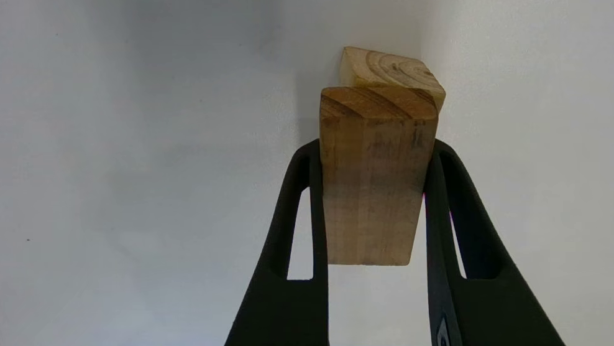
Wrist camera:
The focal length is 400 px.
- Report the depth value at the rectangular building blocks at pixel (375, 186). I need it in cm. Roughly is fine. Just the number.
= 13
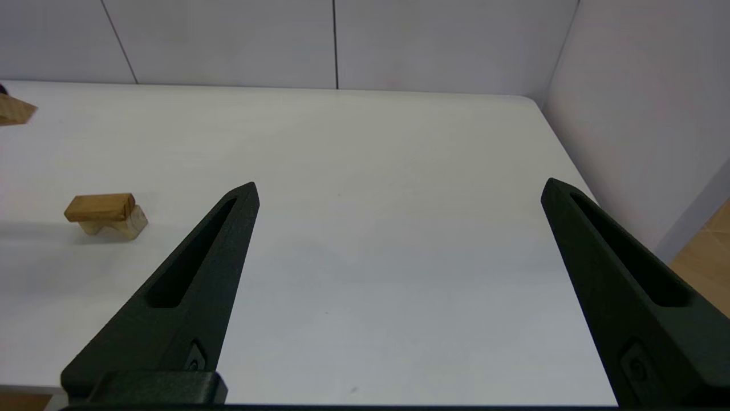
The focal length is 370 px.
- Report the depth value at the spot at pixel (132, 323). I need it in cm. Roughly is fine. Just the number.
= 7
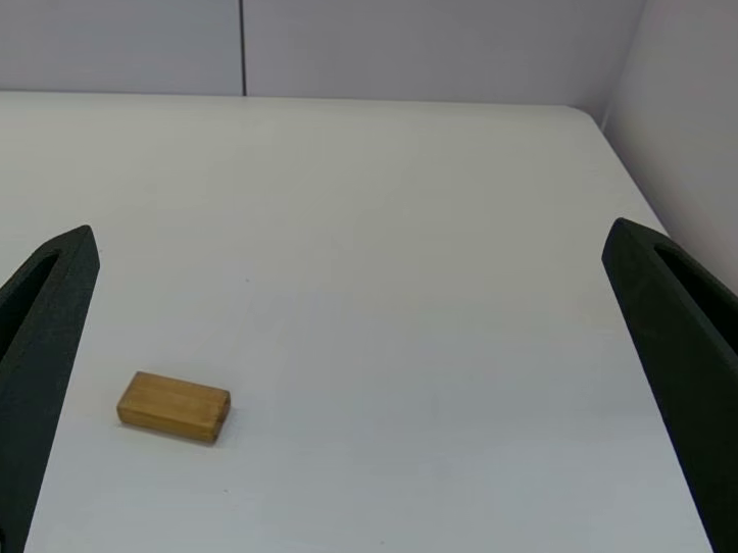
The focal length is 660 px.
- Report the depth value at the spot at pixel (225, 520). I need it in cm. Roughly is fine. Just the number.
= 30
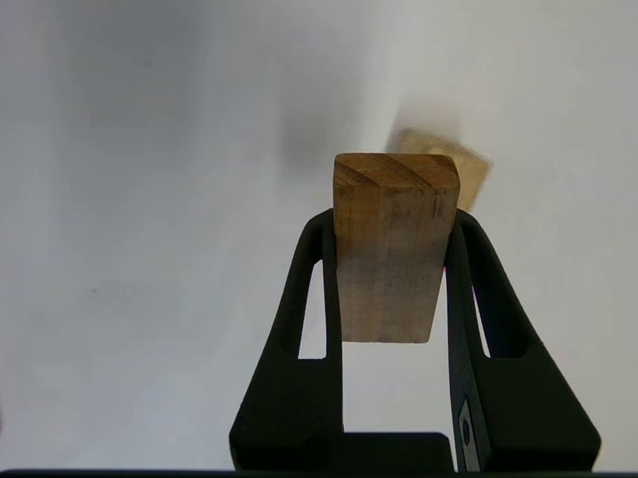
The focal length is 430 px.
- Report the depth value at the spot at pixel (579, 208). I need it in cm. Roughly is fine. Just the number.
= 31
